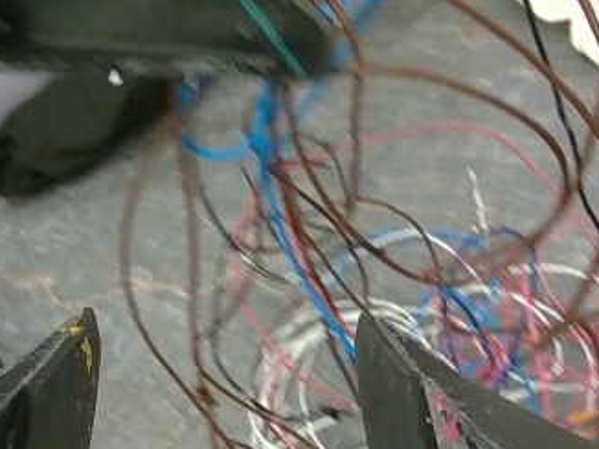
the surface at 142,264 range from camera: 54.0 centimeters
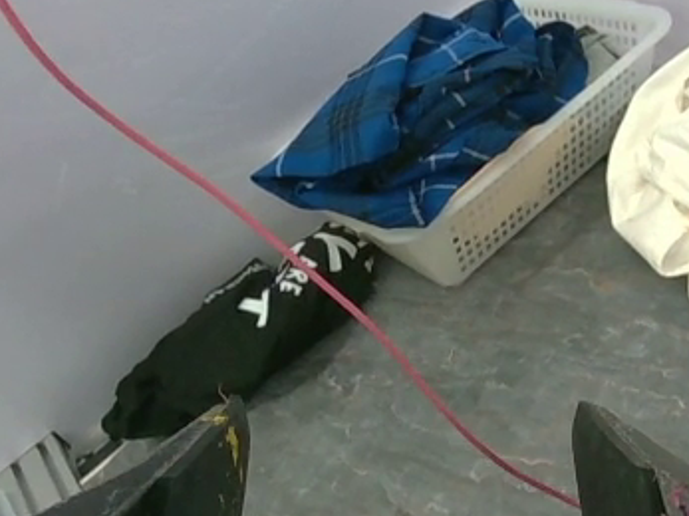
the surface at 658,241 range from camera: 58.9 centimeters
